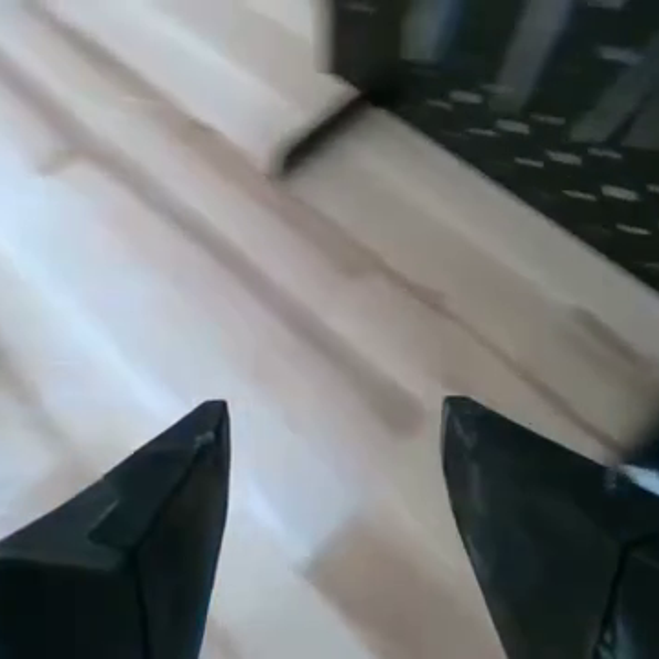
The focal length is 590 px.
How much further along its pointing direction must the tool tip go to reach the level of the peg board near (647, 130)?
12.4 cm ahead.

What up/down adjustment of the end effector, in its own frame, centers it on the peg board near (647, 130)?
Move 4.7 cm up.

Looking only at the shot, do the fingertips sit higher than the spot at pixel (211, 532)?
Yes.

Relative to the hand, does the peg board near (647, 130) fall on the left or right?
Pretty sure it's right.

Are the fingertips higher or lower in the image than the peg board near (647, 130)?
In the image, the fingertips appear lower than the peg board near (647, 130).

